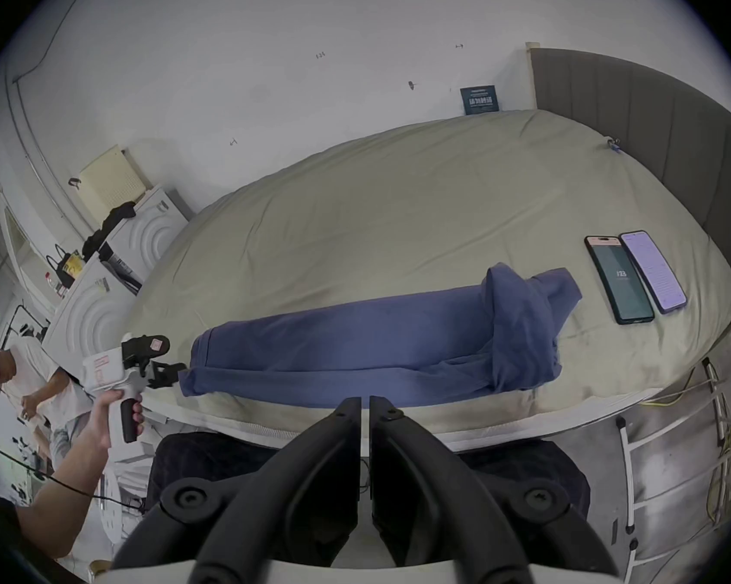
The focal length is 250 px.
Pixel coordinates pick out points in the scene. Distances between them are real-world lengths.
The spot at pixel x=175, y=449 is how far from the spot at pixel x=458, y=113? 1564 mm
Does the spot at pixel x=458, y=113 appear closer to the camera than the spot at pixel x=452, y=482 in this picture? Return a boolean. false
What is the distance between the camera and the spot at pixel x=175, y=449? 325 mm
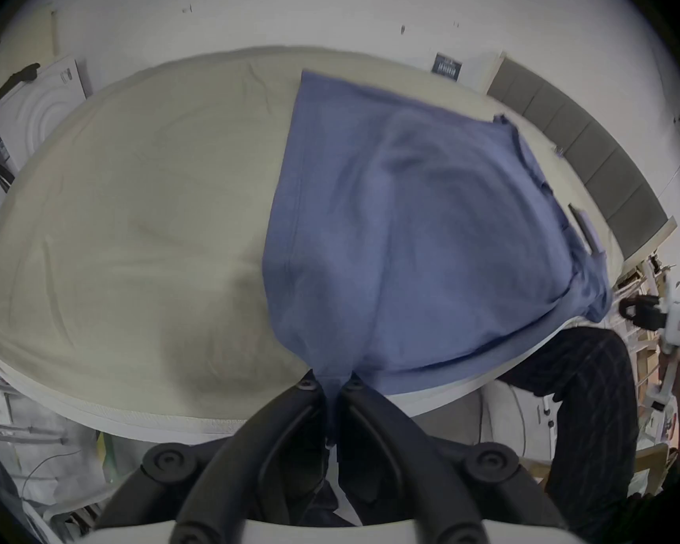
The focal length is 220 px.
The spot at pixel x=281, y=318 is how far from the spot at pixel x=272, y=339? 15 mm
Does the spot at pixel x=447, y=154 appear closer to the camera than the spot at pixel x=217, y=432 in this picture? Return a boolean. false
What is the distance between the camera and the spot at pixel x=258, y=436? 54 mm
